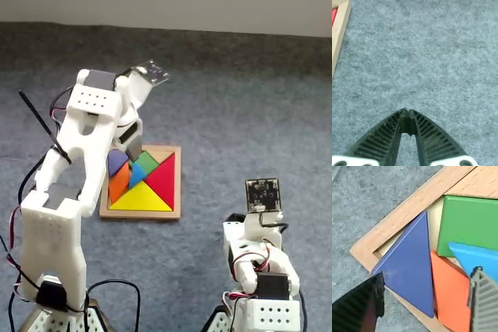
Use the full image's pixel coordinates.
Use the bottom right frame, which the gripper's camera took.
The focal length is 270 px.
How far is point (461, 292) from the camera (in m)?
0.163
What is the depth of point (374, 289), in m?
0.117
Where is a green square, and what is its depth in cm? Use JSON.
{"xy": [476, 223], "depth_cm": 14.6}
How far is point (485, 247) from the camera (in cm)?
15.0
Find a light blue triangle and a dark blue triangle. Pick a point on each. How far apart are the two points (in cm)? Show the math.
Light blue triangle: pixel (482, 258), depth: about 14.5 cm
Dark blue triangle: pixel (410, 262), depth: about 15.1 cm
Gap in the image plane: about 3.8 cm
Depth gap = 15.1 - 14.5 = 0.6 cm
Distance = sqrt(gap in the image plane^2 + depth gap^2) = sqrt(3.8^2 + 0.6^2) = 3.8 cm
